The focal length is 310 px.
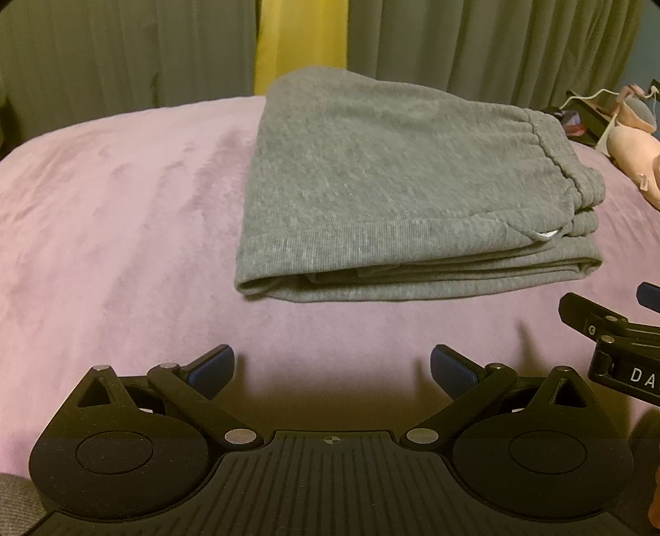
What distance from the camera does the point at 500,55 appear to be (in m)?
0.880

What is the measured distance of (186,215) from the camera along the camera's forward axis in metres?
0.230

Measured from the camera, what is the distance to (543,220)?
17.4 cm

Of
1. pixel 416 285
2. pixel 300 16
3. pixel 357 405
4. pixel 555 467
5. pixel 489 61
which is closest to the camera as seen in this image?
pixel 555 467

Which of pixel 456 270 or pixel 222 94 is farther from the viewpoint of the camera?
pixel 222 94

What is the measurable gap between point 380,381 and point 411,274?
0.069 metres

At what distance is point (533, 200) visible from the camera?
18.5 centimetres

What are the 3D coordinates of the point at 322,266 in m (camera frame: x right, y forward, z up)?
(-0.003, 0.156, 0.006)

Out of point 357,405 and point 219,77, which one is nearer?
point 357,405

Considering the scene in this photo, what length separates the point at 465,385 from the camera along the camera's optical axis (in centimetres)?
10.0

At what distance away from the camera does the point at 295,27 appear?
0.754 meters

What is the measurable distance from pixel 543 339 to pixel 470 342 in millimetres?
66

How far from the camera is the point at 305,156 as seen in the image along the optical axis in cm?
19.8

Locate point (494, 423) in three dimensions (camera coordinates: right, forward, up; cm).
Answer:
(4.0, 6.0, -3.5)

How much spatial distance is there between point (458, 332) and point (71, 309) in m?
0.275

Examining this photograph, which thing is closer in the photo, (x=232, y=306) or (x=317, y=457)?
(x=317, y=457)

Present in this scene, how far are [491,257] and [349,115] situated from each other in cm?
15.2

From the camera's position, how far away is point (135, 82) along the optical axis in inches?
31.24

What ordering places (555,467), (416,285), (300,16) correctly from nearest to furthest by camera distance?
(555,467) → (416,285) → (300,16)

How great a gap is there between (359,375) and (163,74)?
1.171 metres

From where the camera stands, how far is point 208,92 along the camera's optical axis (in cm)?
90.0

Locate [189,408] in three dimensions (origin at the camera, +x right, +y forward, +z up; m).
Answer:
(-0.037, 0.071, -0.035)

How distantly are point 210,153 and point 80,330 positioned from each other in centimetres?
21.3
